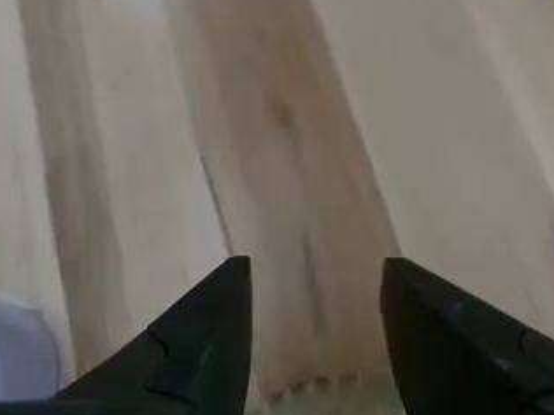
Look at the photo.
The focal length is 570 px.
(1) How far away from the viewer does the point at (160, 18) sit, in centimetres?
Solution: Approx. 17.2 cm
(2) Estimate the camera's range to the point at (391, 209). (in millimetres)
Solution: Approx. 152 mm
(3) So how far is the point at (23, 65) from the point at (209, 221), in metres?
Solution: Approx. 0.077 m
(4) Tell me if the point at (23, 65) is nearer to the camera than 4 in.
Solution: No
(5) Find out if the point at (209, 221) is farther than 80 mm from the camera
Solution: Yes
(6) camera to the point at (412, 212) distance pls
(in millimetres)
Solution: Approx. 152 mm
